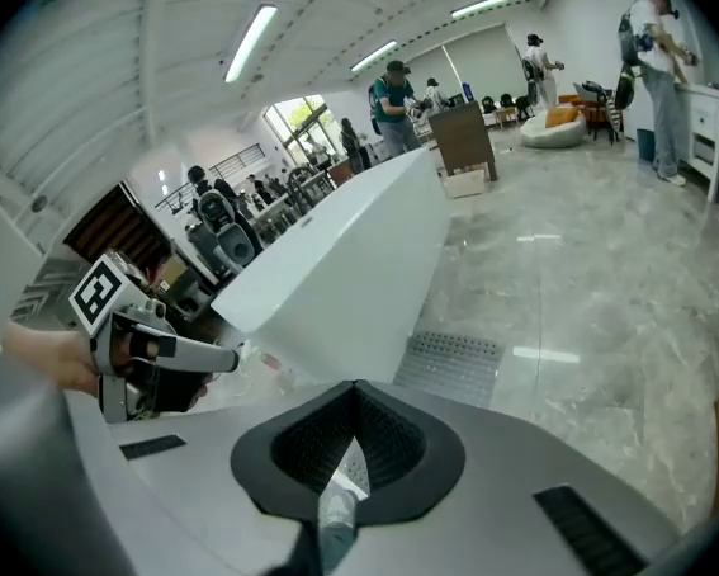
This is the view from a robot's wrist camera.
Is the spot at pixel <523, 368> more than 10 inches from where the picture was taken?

Yes

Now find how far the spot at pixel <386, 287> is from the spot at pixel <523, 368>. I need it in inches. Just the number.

22.6

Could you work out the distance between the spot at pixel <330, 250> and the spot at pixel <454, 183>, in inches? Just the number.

66.1

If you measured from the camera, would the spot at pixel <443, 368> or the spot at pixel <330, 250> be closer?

spot at pixel <330, 250>

